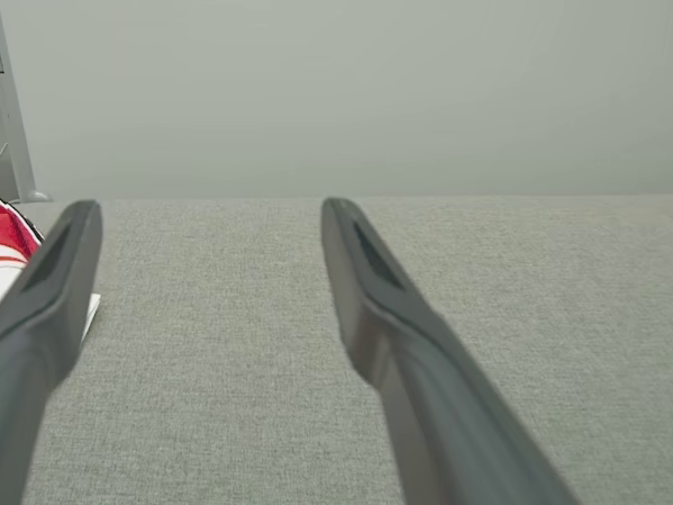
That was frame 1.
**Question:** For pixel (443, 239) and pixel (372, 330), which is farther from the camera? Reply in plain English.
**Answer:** Of pixel (443, 239) and pixel (372, 330), the more remote from the camera is pixel (443, 239).

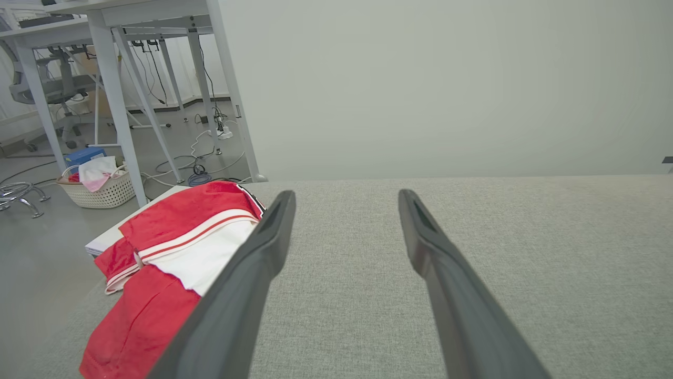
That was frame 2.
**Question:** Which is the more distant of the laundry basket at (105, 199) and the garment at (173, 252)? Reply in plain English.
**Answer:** Between the laundry basket at (105, 199) and the garment at (173, 252), the one lying at greater depth is the laundry basket.

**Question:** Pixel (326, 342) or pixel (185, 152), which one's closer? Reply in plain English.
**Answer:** Comparing how far pixel (185, 152) and pixel (326, 342) are from the camera, the nearer is pixel (326, 342).

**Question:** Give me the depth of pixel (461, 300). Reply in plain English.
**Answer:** The range from the camera to pixel (461, 300) is 6.2 cm.

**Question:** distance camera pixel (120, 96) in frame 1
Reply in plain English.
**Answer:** The range from the camera to pixel (120, 96) in frame 1 is 66.6 cm.

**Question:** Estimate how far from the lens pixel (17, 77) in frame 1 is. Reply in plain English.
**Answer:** Looking through the camera, pixel (17, 77) in frame 1 is about 63.4 cm away.

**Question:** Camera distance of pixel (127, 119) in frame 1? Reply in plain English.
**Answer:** As far as I can tell, pixel (127, 119) in frame 1 is 68.5 cm from the camera.

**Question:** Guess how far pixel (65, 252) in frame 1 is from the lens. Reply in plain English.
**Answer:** The photo places pixel (65, 252) in frame 1 at a depth of 8.4 cm.

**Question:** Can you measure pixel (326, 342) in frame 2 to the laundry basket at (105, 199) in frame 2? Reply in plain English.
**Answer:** Measured point to point, pixel (326, 342) in frame 2 and the laundry basket at (105, 199) in frame 2 are 136.0 cm apart.

